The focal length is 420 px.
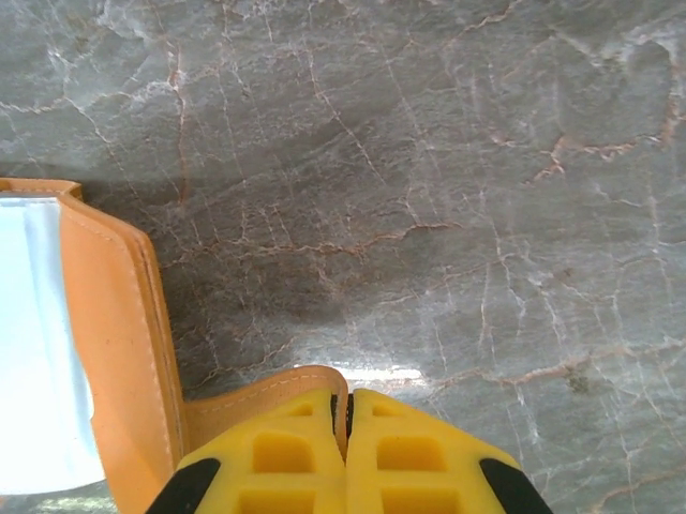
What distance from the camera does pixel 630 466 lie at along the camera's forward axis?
14.2cm

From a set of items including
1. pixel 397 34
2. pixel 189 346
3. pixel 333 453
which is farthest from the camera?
pixel 189 346

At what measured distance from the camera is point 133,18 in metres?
0.11

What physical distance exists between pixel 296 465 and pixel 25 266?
0.10m

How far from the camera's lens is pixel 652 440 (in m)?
0.14

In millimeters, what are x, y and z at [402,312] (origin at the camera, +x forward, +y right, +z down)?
(131, 17, 18)

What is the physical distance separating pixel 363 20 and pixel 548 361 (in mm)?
116

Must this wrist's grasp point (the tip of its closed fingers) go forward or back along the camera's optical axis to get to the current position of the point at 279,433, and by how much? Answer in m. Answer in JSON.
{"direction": "back", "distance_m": 0.023}

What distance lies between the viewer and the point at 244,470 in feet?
0.20

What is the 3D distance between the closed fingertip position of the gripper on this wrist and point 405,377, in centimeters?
4.8

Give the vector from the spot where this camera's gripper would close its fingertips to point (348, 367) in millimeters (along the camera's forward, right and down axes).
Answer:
(43, 0, 2)

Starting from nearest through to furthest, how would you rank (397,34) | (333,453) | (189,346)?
(333,453) < (397,34) < (189,346)

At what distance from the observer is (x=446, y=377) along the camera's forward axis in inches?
5.37

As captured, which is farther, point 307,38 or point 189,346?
point 189,346

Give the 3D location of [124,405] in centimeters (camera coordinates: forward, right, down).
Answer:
(10.9, -5.8, 4.0)

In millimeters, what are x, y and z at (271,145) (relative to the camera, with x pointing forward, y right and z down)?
(120, -22, -31)

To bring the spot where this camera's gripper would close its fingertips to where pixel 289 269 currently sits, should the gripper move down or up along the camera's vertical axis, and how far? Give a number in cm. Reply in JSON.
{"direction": "up", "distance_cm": 3.0}

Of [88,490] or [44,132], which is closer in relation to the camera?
[44,132]

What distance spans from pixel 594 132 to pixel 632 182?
0.02m

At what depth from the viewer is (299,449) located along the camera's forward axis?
69 mm

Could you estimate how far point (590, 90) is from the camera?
4.49 inches

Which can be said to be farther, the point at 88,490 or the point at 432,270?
the point at 88,490

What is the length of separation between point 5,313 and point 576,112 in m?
0.17

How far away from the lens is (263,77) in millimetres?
116

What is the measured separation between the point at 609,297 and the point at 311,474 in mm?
112

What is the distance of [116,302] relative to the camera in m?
0.10

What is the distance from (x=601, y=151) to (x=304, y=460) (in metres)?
0.11
